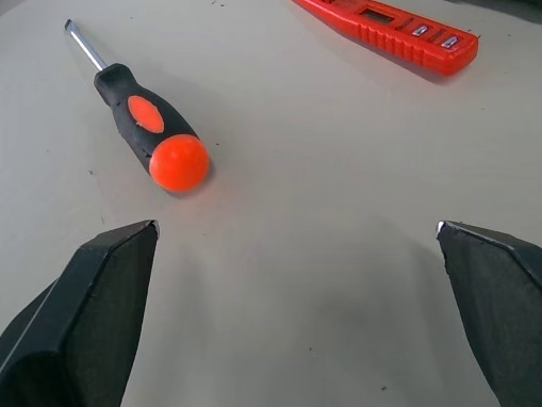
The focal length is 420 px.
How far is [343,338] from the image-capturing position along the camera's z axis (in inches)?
4.35

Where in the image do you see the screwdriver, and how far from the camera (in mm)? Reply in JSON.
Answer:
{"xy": [142, 124], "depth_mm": 147}

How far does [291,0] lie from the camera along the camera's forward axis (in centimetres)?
21.1

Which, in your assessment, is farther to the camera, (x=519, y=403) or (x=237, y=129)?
(x=237, y=129)

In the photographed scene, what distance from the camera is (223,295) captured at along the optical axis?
0.408 ft

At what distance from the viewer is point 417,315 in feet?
0.360

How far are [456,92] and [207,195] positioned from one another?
0.099 metres

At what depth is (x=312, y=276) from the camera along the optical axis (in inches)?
4.82

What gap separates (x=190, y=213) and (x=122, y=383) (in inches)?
2.93

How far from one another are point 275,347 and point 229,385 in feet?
0.050

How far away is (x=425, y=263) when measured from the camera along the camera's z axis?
0.118m

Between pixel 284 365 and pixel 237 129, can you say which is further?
pixel 237 129

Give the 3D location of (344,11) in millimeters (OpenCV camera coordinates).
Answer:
(32, -84, 186)

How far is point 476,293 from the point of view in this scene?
8.5cm

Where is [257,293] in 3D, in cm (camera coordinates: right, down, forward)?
(-0.4, 2.6, 12.3)

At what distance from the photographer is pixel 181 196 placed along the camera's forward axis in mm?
152

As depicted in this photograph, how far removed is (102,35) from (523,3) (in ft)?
0.646

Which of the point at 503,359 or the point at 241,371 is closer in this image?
the point at 503,359
